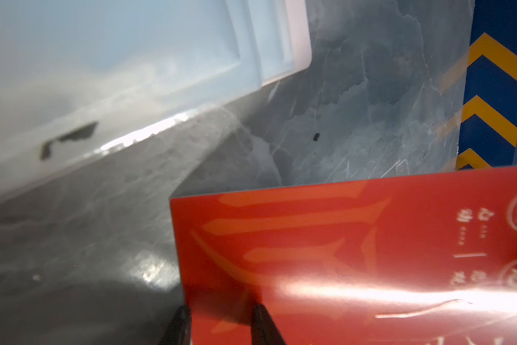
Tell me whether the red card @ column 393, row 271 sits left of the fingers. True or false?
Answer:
False.
